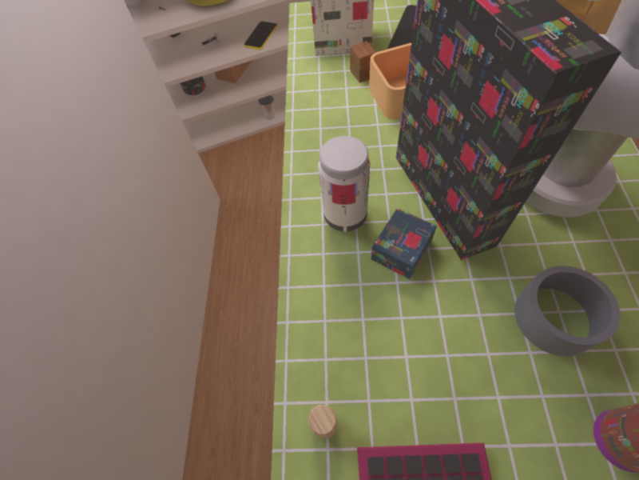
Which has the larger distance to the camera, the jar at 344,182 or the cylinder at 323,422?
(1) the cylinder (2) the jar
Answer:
(2)
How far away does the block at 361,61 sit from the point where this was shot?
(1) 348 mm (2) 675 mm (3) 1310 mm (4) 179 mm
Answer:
(2)
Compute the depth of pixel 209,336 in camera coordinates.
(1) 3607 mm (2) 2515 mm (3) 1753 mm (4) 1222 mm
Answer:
(4)
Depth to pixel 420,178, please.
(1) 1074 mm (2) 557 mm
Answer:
(2)
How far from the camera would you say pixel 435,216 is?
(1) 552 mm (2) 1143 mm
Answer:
(1)
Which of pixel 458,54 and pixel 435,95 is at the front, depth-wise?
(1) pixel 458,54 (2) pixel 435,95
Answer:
(1)
